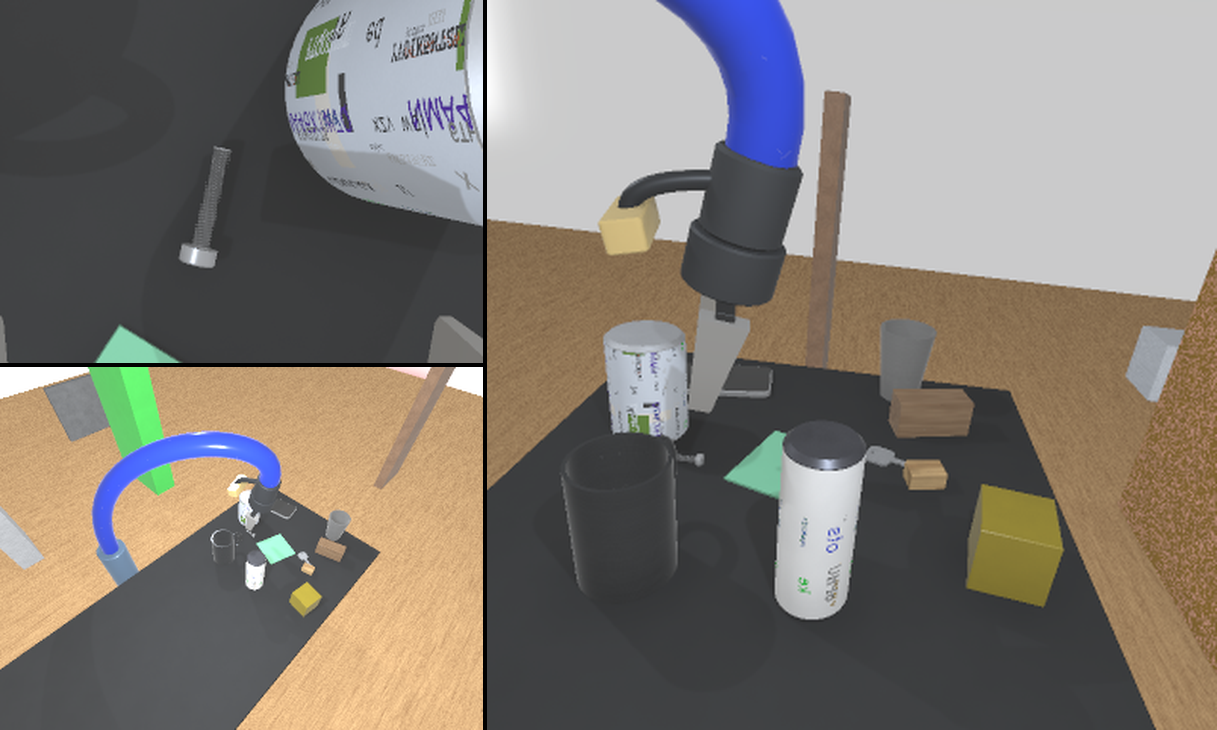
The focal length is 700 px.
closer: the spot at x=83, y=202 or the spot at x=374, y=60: spot at x=374, y=60
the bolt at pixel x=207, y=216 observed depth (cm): 21.9
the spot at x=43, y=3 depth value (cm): 21.1
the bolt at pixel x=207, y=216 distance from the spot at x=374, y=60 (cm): 7.7
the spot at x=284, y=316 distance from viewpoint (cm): 23.5
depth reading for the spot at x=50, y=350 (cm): 21.7
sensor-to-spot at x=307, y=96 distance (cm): 20.6
